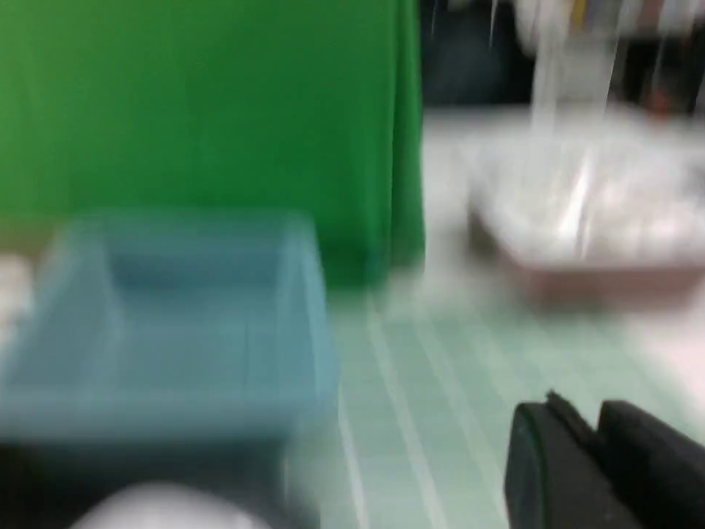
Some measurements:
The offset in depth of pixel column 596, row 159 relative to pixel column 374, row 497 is 22 cm.
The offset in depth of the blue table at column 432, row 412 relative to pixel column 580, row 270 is -7 cm.
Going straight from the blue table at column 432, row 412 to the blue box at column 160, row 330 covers 17 cm.
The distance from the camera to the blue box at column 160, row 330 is 41 cm.
